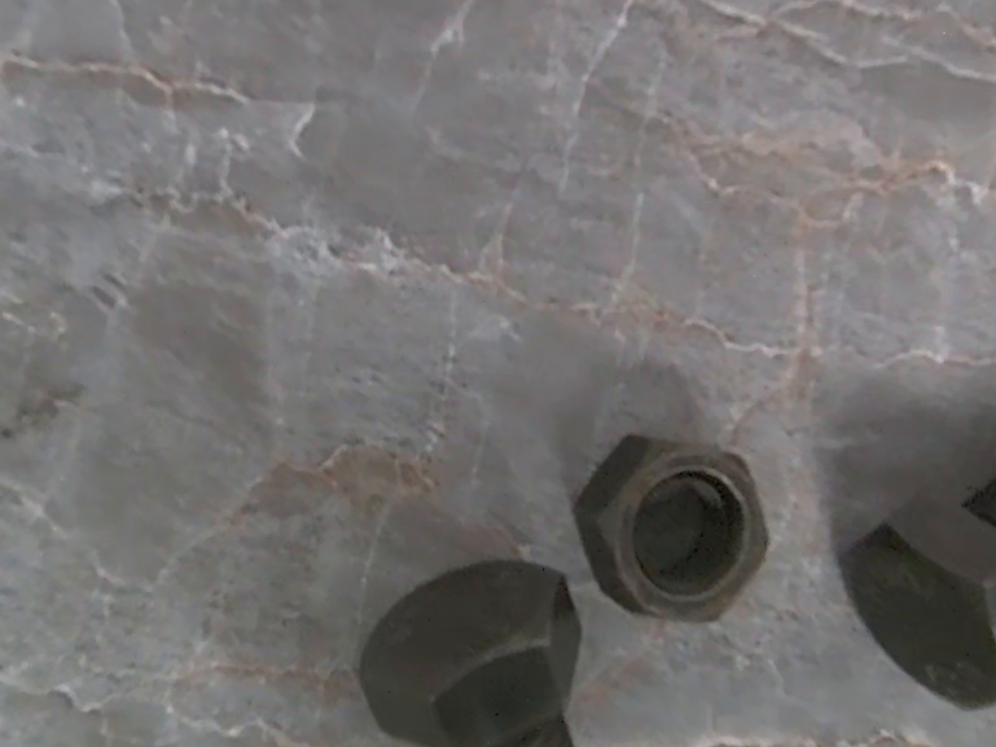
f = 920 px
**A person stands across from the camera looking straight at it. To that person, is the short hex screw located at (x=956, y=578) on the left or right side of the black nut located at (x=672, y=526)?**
Left

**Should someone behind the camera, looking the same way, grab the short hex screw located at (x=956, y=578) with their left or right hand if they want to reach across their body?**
Left

